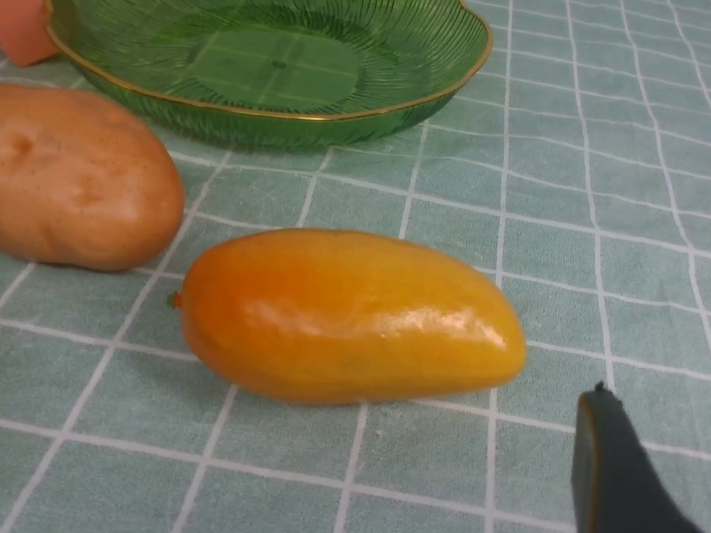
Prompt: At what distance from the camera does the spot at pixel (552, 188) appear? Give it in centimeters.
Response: 35.4

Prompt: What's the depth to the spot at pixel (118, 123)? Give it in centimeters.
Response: 26.5

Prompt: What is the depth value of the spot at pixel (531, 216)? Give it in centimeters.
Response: 33.4

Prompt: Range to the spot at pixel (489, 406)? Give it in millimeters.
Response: 250

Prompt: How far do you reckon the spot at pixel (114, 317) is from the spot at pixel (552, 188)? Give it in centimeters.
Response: 22.5

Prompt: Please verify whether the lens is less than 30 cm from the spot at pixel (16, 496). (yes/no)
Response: Yes.

